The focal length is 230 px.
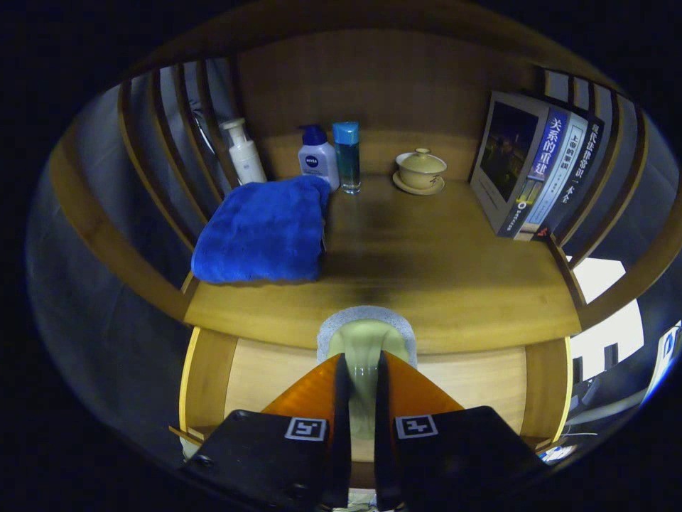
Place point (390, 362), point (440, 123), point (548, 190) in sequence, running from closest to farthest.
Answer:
point (390, 362) < point (548, 190) < point (440, 123)

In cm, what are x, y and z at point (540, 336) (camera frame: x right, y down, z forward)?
(23.7, 10.9, 18.6)

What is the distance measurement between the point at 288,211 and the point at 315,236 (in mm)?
57

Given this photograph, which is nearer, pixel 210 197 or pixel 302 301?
pixel 302 301

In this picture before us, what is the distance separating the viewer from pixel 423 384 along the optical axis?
8.3 cm

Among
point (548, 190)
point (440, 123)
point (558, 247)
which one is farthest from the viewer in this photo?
point (440, 123)

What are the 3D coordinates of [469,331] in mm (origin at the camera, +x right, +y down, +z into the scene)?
(138, 93, 211)

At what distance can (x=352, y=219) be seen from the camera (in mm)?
350

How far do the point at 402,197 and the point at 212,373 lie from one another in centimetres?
45.4

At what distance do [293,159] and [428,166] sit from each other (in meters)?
0.262

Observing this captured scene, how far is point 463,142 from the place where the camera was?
0.340 metres

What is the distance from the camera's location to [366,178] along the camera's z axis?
43.4 cm

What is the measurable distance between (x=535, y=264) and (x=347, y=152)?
0.344 meters

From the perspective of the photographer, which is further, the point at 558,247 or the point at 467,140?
the point at 467,140

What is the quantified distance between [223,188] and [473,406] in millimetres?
558

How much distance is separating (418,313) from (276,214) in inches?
8.45

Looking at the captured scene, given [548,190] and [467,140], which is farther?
[467,140]

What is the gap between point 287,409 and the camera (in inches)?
2.67

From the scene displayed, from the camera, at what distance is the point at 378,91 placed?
0.286 m

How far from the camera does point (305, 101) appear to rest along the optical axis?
31.4 cm

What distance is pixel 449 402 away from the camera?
6.5 cm

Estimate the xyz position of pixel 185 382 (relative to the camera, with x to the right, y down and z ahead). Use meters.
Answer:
(-0.213, 0.186, 0.209)

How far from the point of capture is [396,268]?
280mm
